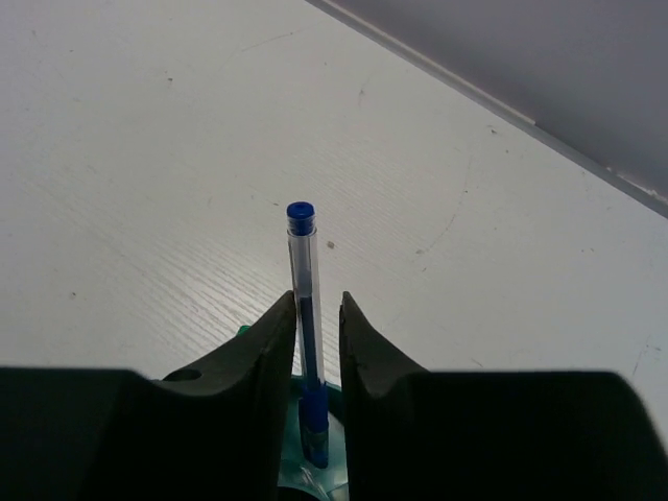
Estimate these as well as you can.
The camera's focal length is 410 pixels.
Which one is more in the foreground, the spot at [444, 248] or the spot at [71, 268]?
The spot at [71, 268].
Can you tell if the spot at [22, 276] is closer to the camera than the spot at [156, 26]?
Yes.
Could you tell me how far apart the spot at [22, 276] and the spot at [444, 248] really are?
Roughly 31.5 cm.
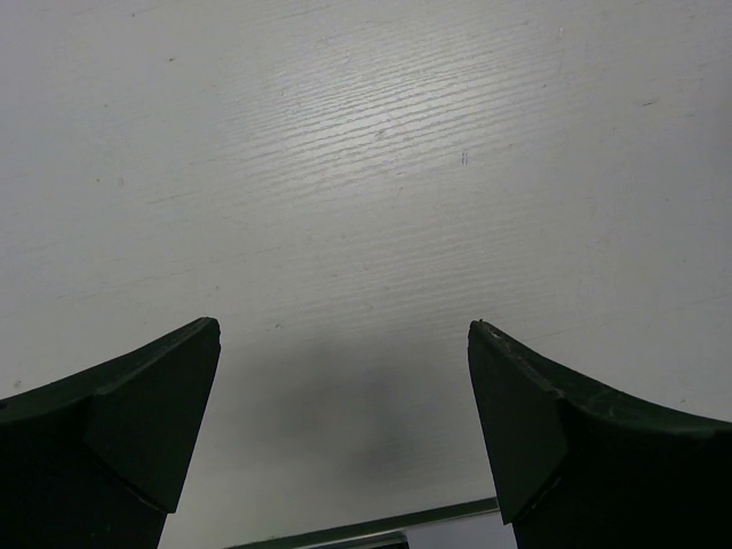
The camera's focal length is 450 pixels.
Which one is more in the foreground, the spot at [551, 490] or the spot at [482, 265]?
The spot at [551, 490].
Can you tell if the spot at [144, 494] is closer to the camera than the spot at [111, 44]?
Yes.
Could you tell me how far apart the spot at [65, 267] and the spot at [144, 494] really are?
Roughly 21.6 cm.
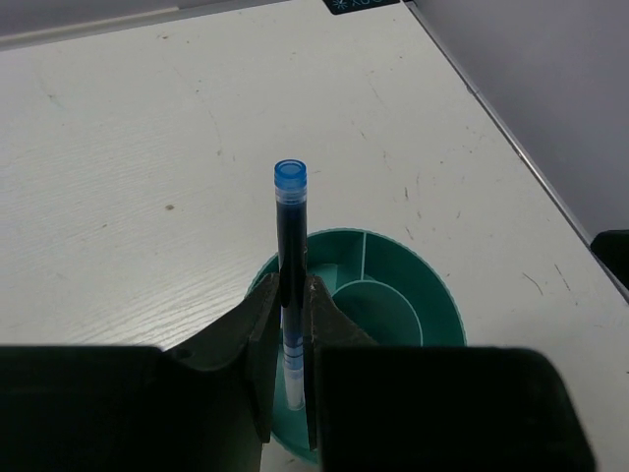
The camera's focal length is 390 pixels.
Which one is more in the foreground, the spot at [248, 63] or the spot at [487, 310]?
The spot at [487, 310].
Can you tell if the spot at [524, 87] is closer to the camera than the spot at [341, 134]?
No.
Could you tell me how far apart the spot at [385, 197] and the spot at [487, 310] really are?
Roughly 14.8 cm.
